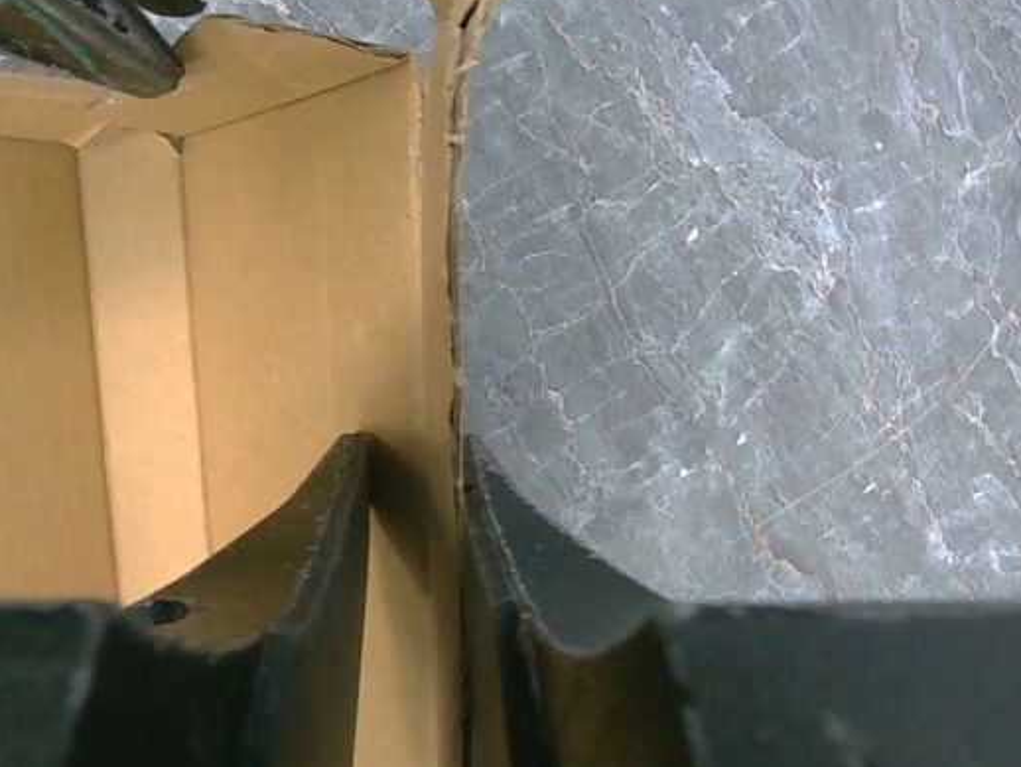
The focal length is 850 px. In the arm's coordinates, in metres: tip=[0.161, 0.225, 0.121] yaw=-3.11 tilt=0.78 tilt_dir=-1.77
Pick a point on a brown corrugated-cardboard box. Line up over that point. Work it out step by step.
Brown corrugated-cardboard box: at (6, 312)
Spot straight below the gripper: (408, 449)
Gap right in the image ≈ -0.086 m
Gap up in the image ≈ 0.018 m
Image right, in the arm's axes = (cos(yaw), sin(yaw)) = (cos(-3.11), sin(-3.11)) = (-1.000, -0.032)
Image up, in the arm's axes = (-sin(yaw), cos(yaw)) = (0.032, -1.000)
Move = gap right × image right + gap up × image up = -0.086 × (-1.000, -0.032) + 0.018 × (0.032, -1.000) = (0.087, -0.015) m
New position = tip + move = (0.161, 0.225) + (0.087, -0.015) = (0.248, 0.210) m
Distance to move = √(0.087² + (-0.015)²) = 0.088 m
Lined up before the move (within 0.02 m)? 0.088 ≥ 0.02, so no
